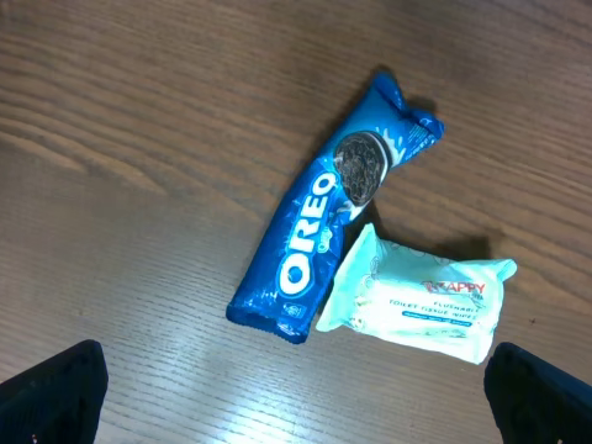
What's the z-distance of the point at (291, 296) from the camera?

Somewhere near 27.1 cm.

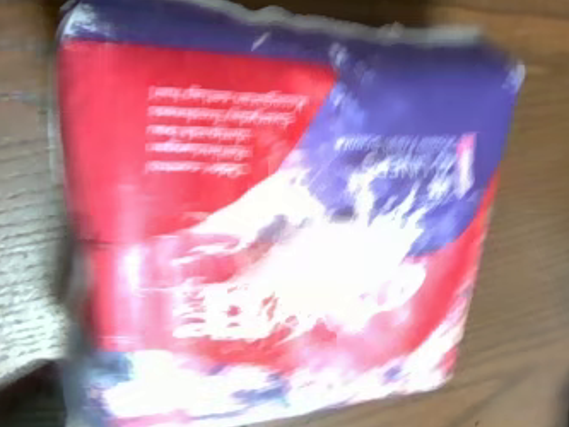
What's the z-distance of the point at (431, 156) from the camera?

Somewhere near 15.7 cm.

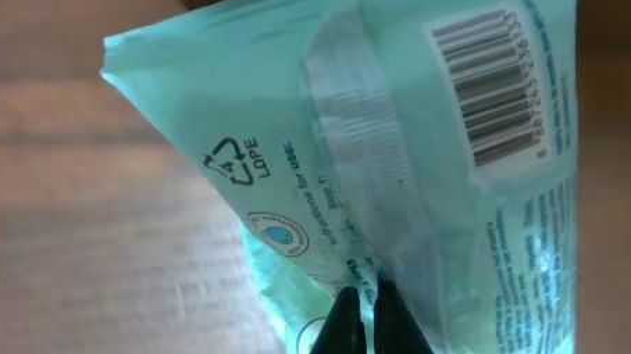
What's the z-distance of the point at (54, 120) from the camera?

Somewhere near 10.7 cm.

